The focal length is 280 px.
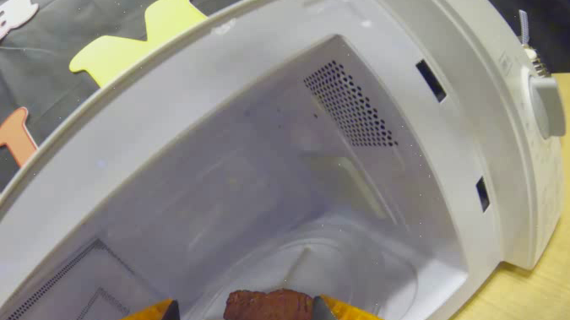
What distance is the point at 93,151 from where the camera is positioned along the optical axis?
0.07 m

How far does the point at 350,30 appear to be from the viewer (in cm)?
10.3

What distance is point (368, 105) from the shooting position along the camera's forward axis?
0.443ft

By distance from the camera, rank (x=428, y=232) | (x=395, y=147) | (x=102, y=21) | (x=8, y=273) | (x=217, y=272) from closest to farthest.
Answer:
1. (x=8, y=273)
2. (x=395, y=147)
3. (x=428, y=232)
4. (x=217, y=272)
5. (x=102, y=21)

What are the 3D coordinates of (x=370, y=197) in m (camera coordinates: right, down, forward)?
(0.072, 0.033, 0.217)

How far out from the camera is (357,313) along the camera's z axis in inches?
4.38

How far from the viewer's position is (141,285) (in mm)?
302

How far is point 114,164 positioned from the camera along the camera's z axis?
77 mm

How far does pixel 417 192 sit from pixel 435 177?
0.03 meters

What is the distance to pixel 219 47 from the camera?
8.6cm

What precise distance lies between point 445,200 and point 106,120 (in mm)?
160

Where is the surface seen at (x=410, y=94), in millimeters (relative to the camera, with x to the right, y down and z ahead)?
(59, -36, 114)

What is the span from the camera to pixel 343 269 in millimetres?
247

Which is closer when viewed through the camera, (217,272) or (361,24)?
(361,24)

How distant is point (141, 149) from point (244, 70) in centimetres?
4.6

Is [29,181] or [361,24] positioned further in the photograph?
[361,24]

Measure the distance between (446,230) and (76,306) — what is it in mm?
318

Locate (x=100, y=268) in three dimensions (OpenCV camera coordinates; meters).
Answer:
(-0.223, 0.148, 0.250)

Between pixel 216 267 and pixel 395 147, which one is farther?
pixel 216 267

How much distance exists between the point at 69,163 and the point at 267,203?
32.4 cm

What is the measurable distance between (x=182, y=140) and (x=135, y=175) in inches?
0.82

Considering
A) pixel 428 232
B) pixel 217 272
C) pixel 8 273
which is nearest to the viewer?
pixel 8 273

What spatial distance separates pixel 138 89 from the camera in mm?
78
